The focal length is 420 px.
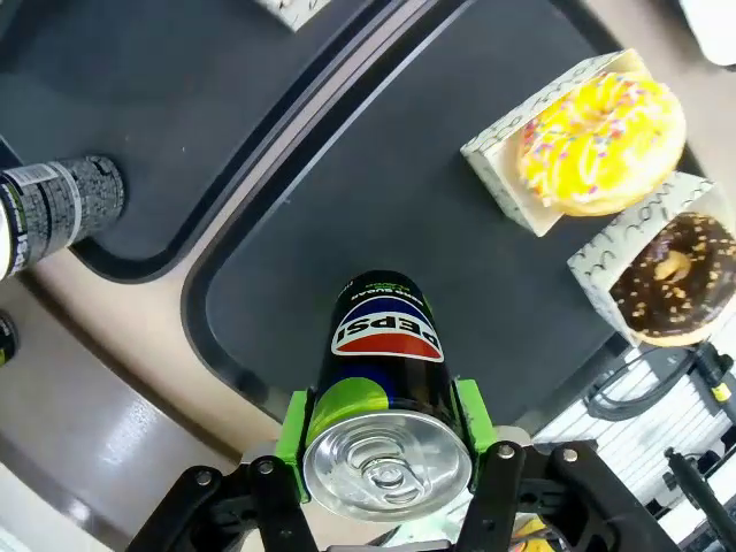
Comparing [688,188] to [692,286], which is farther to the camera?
[688,188]

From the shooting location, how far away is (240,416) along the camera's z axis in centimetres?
29.6

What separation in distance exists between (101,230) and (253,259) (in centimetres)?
11.2

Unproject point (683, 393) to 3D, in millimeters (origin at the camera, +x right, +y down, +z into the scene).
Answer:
(476, 169, 485)

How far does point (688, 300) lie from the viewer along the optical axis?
179mm

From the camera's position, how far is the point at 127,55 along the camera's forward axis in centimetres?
20.4

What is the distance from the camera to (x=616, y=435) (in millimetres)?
501

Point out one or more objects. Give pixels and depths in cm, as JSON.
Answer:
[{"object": "can", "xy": [384, 386], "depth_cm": 12.4}]

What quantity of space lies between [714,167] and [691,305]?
144mm

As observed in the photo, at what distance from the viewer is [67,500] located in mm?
346

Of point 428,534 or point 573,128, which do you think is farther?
point 428,534

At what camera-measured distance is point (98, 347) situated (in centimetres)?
27.5

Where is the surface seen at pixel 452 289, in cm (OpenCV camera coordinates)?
(5.4, 0.5, 26.1)

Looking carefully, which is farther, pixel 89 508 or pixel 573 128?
pixel 89 508

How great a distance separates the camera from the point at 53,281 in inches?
10.11

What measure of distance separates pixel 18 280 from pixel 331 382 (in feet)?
0.960

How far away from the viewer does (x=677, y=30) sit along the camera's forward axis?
196 mm

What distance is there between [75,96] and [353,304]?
0.764 ft
